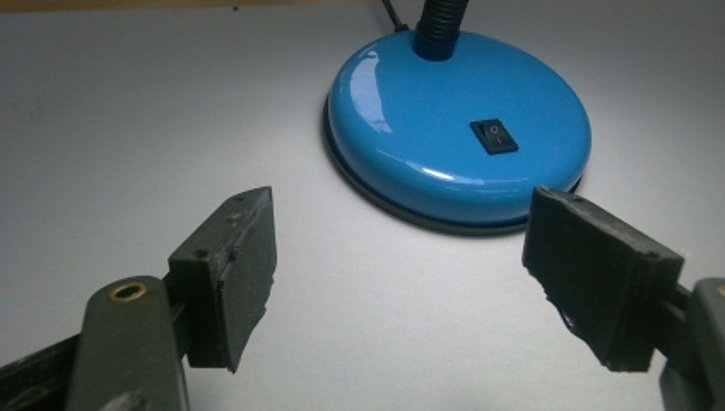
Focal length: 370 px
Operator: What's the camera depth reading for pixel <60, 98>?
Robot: ~205 millimeters.
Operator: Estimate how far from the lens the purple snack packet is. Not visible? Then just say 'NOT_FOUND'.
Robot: NOT_FOUND
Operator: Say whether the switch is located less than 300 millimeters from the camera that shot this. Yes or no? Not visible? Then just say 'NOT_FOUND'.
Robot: Yes.
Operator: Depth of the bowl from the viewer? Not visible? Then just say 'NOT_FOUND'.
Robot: NOT_FOUND
